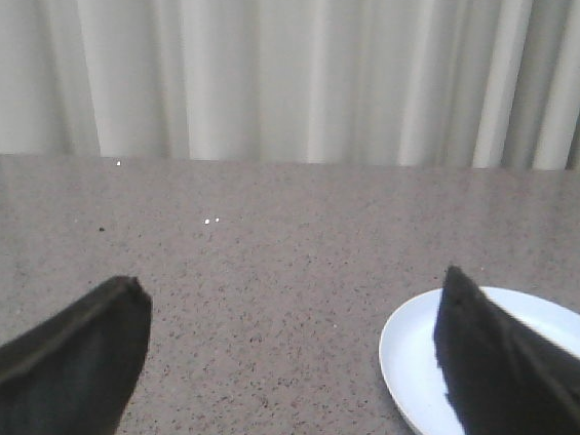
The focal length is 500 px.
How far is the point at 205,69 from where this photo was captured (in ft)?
2.21

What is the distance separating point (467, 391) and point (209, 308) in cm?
36.3

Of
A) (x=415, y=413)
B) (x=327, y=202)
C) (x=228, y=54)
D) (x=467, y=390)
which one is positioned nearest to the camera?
(x=467, y=390)

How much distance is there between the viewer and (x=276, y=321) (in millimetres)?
428

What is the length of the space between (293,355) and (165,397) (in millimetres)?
97

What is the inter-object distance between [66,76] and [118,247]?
13.24 inches

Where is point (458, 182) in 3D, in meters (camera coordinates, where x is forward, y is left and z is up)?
(0.678, -0.227, 0.048)

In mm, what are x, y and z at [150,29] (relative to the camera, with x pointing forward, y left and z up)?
(681, 190, 256)

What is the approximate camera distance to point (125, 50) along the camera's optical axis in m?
0.68

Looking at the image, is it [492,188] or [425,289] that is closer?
[425,289]

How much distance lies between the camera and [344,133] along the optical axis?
721mm

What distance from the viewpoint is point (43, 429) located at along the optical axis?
7.7 cm

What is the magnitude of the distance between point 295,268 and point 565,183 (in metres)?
0.41

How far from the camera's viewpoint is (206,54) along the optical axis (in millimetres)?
665

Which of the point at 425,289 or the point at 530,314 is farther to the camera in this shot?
the point at 425,289

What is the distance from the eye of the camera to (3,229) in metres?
0.56

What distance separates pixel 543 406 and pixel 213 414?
303 mm

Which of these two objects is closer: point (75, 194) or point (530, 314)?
point (530, 314)

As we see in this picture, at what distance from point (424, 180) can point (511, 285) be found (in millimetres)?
242

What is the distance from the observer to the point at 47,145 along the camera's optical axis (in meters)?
0.77

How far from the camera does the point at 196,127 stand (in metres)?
0.72

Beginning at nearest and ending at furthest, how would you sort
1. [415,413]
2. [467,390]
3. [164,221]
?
[467,390] < [415,413] < [164,221]

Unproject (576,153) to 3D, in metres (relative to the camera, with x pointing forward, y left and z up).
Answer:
(0.732, -0.416, 0.093)
